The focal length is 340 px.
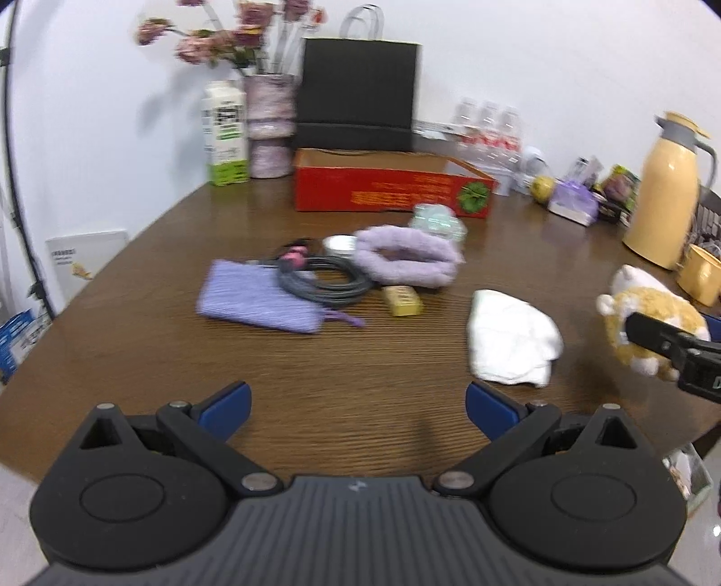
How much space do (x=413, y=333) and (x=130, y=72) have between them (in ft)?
3.278

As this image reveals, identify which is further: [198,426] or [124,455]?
[198,426]

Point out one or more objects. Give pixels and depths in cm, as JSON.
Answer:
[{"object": "white cloth", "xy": [511, 341], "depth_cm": 24.5}]

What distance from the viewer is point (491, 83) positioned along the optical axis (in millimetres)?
701

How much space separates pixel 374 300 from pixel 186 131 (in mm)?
776

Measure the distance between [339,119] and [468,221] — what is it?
368 millimetres

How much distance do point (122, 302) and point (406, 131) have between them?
0.641 m

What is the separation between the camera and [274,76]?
0.580 metres

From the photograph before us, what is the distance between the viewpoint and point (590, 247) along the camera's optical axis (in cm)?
50.0

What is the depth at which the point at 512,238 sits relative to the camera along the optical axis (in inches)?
19.02

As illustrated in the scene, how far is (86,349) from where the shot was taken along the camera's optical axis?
22.0 centimetres

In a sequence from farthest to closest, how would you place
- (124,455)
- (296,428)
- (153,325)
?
1. (153,325)
2. (296,428)
3. (124,455)

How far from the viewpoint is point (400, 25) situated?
619 millimetres

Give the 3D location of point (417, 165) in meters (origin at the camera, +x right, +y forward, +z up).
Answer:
(0.131, 0.706, 0.303)

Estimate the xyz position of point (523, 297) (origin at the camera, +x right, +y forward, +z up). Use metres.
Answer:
(0.177, 0.332, 0.004)

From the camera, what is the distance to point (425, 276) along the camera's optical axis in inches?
11.93

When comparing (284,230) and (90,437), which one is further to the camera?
(284,230)

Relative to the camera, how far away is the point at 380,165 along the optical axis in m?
0.695
